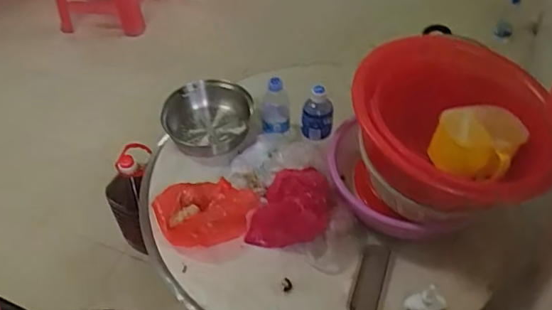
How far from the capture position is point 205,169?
1.220 m

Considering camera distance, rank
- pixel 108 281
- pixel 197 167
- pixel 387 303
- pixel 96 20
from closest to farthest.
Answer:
pixel 387 303 < pixel 197 167 < pixel 108 281 < pixel 96 20

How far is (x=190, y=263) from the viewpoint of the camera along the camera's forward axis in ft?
3.366

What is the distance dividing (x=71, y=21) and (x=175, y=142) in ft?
4.566

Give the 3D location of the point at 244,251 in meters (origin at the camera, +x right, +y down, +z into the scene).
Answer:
(-0.065, 0.194, 1.052)

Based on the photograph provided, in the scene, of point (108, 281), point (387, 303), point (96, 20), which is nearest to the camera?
point (387, 303)

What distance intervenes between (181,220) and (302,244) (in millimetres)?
257

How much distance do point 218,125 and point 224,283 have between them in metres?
0.447

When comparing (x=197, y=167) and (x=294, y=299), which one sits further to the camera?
(x=197, y=167)

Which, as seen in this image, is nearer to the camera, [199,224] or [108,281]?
[199,224]

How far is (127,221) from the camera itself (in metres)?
1.427

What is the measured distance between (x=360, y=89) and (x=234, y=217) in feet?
1.156

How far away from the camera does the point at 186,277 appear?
1.018 meters

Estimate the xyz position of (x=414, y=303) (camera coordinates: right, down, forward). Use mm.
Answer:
(222, 239, 859)

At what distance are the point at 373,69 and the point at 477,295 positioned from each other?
45.1 centimetres

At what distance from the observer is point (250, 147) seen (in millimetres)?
1141

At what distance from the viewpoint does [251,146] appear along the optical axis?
1.141 metres

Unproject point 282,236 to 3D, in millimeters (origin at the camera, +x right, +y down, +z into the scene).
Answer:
(12, 161, 1041)

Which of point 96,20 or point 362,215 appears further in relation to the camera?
point 96,20

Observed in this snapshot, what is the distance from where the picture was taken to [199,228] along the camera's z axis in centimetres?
103.1

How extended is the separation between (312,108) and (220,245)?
1.110 feet

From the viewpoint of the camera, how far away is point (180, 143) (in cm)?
119.4

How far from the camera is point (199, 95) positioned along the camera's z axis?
1313mm
